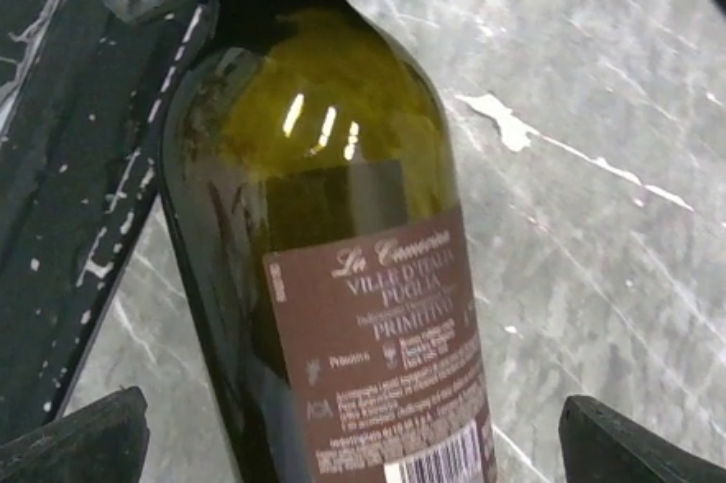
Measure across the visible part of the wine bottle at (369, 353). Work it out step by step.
Physical size ~ 6.8 cm
Opposite edges: (211, 382), (477, 334)
Size in pixels = sqrt((477 - 211)**2 + (382 - 334)**2) = 270 px
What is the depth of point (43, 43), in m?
0.29
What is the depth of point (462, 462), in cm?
17.9
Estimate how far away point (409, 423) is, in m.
0.17
